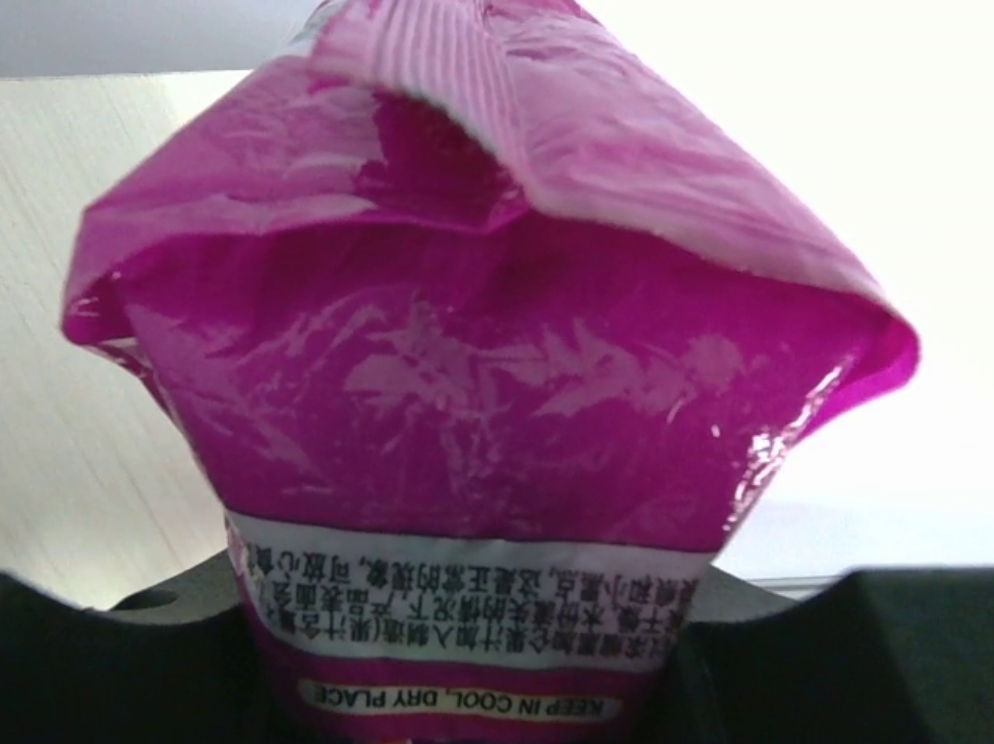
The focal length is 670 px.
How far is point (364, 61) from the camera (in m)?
0.065
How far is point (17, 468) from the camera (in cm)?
16.4
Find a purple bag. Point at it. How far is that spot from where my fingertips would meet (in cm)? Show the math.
Where the fingertips would meet: at (461, 466), depth ≈ 14.9 cm
Purple bag: at (478, 359), depth ≈ 5.9 cm
Ahead = object depth - fingertip depth = 5.9 - 14.9 = -9.0 cm
Right of the fingertips ≈ 0.3 cm
Down from the fingertips ≈ -2.1 cm
Total distance = √(ahead² + right² + down²) = √((-9.0)² + 0.3² + (-2.1)²) = 9.2 cm
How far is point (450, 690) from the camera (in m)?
0.064
